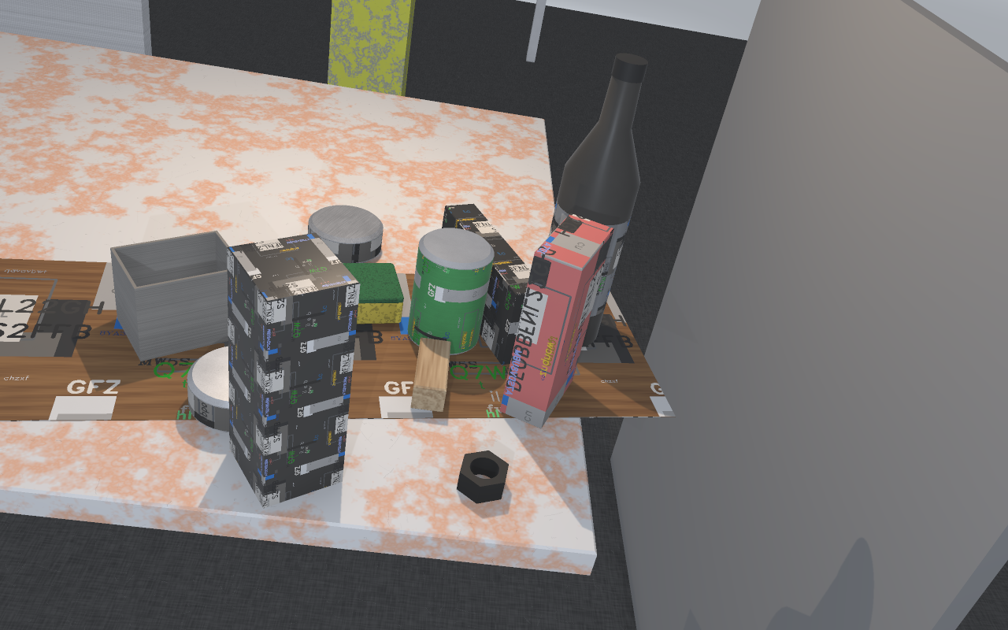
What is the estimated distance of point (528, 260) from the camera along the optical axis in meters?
1.056

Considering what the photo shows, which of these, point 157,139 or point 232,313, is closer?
point 232,313

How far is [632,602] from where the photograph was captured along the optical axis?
1601mm

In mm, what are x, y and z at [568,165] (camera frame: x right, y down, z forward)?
(63, -144, 833)

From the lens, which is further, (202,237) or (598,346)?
(598,346)

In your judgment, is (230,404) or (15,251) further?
(15,251)

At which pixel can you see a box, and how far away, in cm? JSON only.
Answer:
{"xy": [290, 364], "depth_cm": 60.2}

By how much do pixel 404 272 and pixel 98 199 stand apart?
368mm

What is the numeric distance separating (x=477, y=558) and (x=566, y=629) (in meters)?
0.921

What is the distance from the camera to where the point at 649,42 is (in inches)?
188.24

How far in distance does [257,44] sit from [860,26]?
3.174 metres

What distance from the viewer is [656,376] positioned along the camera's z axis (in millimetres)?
1648

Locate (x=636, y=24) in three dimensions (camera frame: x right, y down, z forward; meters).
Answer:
(0.779, -1.709, 5.057)

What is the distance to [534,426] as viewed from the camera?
80.4 centimetres

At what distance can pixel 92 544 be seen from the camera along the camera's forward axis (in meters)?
1.507

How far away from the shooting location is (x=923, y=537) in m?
0.762

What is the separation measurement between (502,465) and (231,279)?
0.269 m

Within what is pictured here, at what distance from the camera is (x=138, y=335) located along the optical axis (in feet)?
2.520

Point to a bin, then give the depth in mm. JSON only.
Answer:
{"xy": [174, 302], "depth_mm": 771}
